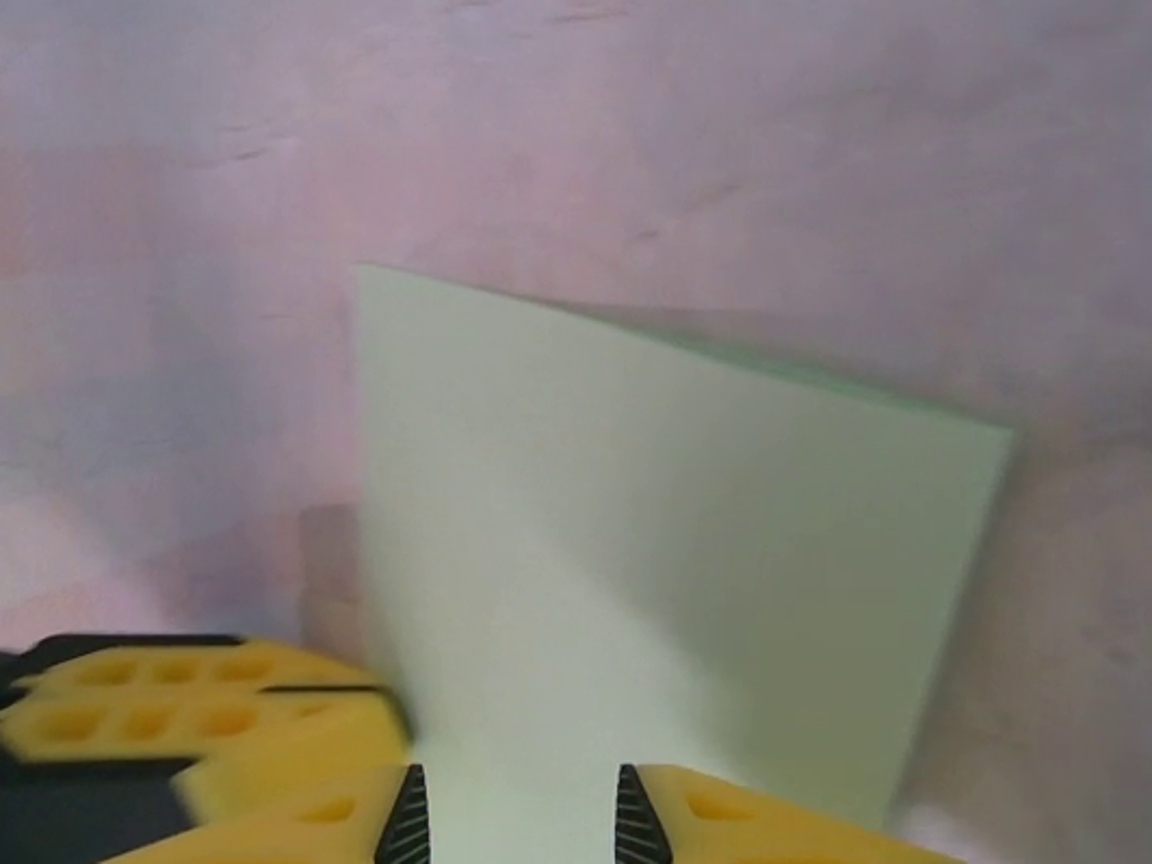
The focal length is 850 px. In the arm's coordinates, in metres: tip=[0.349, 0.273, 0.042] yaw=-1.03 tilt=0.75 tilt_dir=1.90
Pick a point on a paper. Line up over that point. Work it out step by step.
Paper: pixel (650, 548)
Going straight down, the gripper lands at: (662, 700)
Gap right in the image ≈ -0.002 m
Gap up in the image ≈ 0.021 m
Image right, in the arm's axes = (cos(yaw), sin(yaw)) = (cos(-1.03), sin(-1.03)) = (0.515, -0.857)
Image up, in the arm's axes = (-sin(yaw), cos(yaw)) = (0.857, 0.515)
Move = gap right · image right + gap up · image up = -0.002 · (0.515, -0.857) + 0.021 · (0.857, 0.515) = (0.017, 0.013) m
New position = tip + move = (0.349, 0.273) + (0.017, 0.013) = (0.366, 0.286) m
Length of the move = √(0.017² + 0.013²) = 0.021 m
Already lined up (within 0.02 m)? 0.021 ≥ 0.02, so no
